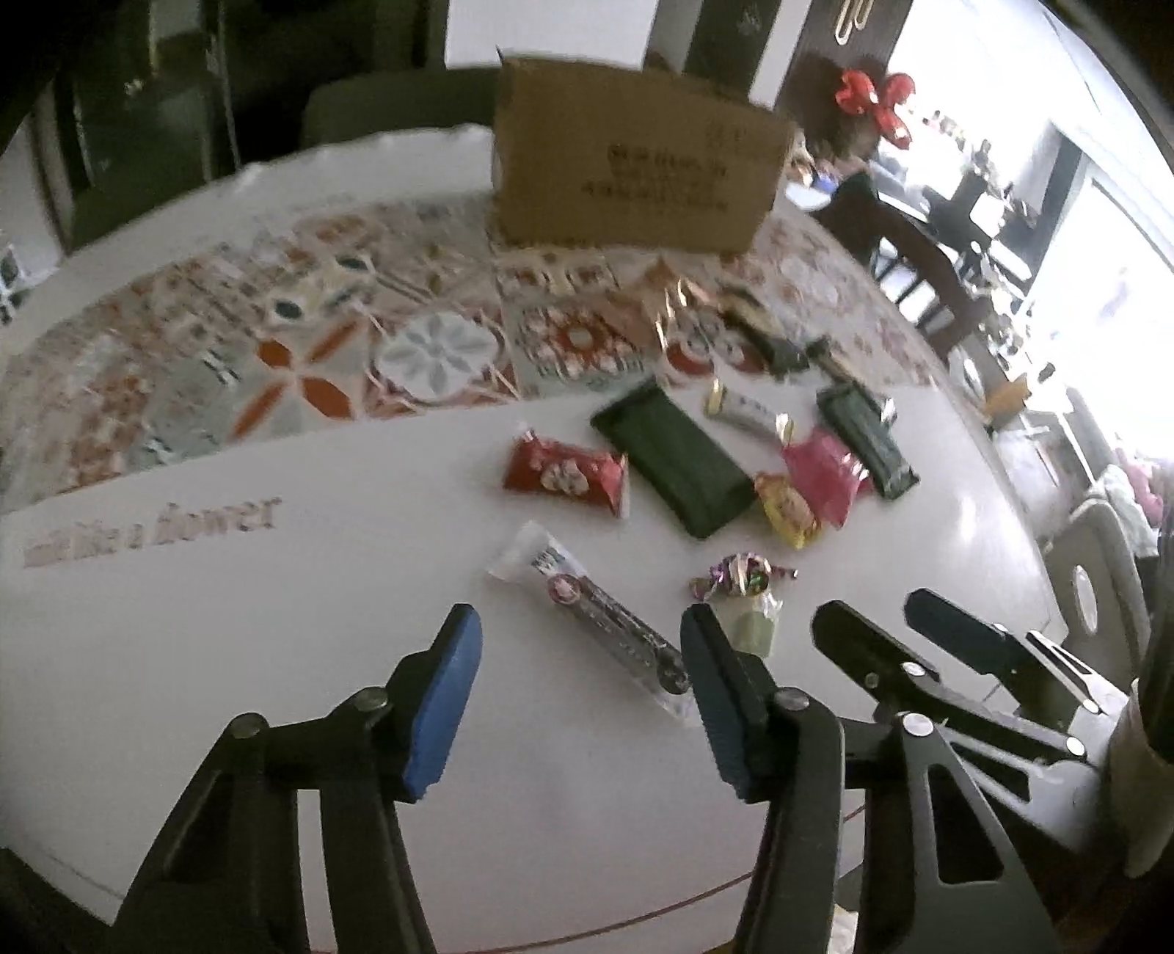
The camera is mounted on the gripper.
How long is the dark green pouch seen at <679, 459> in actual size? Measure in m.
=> 0.086 metres.
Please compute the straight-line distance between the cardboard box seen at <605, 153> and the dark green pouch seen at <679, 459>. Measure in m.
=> 0.233 metres.
